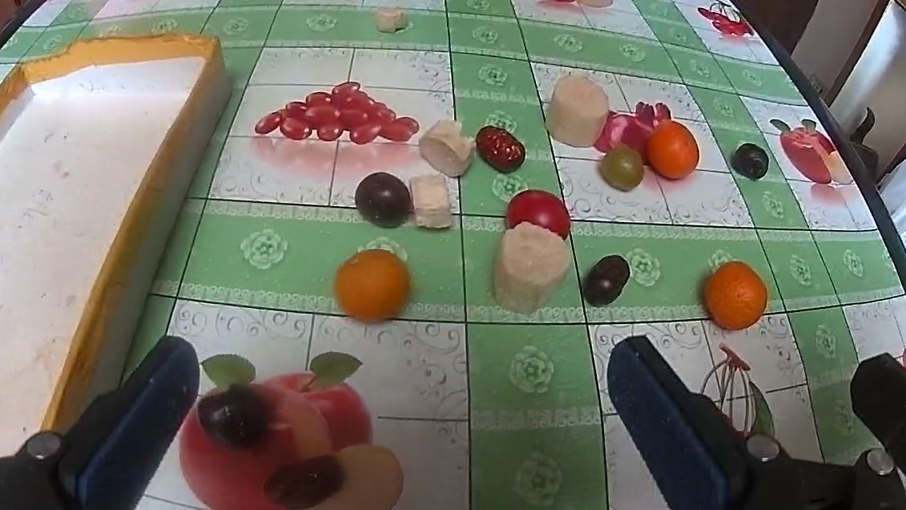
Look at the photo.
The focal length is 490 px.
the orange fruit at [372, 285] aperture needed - 32 millimeters
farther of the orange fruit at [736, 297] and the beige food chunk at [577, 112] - the beige food chunk
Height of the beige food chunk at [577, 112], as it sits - 29 millimeters
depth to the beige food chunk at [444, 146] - 248 millimeters
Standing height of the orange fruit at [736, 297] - 29 millimeters
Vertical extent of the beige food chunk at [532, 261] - 31 millimeters
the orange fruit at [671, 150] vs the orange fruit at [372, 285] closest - the orange fruit at [372, 285]
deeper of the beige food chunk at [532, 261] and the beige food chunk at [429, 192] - the beige food chunk at [429, 192]
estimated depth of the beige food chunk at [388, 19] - 345 millimeters
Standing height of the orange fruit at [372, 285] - 23 millimeters
